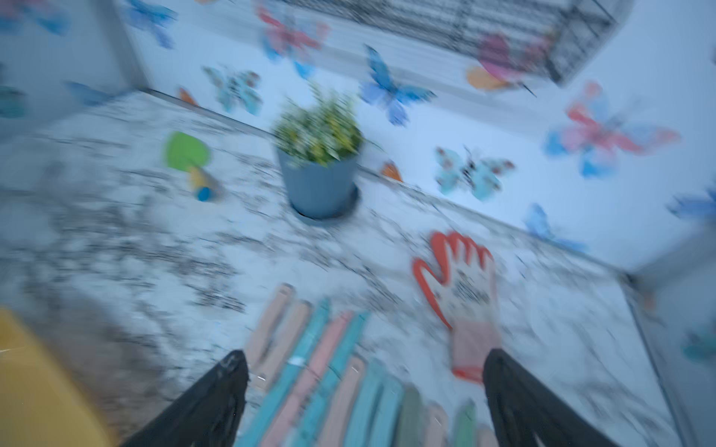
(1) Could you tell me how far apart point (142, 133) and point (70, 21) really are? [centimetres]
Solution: 23.8
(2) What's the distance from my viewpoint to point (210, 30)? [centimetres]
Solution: 52.3
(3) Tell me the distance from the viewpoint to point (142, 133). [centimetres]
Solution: 50.5
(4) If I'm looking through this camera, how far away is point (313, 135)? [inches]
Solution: 12.4
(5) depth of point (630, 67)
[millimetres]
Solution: 315
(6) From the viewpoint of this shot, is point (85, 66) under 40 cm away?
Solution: no
